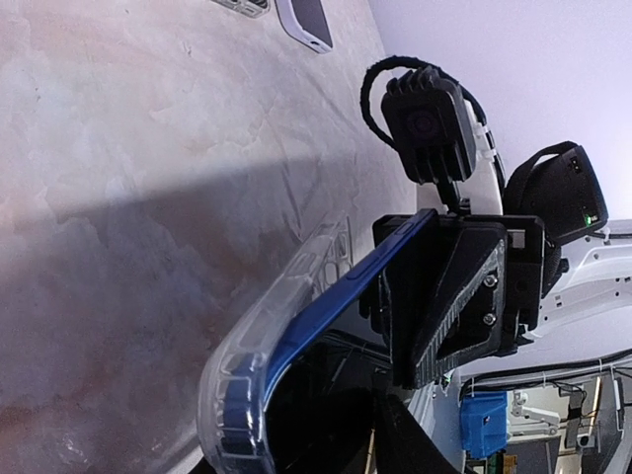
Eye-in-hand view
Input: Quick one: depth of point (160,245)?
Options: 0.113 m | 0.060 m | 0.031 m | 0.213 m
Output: 0.113 m
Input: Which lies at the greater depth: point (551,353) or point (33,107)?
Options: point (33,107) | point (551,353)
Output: point (551,353)
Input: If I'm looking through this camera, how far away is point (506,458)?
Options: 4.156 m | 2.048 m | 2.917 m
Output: 2.917 m
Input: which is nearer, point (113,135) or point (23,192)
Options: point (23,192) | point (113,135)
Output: point (23,192)
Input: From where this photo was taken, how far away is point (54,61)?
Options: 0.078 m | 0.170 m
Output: 0.078 m
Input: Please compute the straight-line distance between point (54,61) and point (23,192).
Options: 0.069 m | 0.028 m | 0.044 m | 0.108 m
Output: 0.044 m
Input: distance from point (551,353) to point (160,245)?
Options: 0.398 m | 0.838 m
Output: 0.838 m
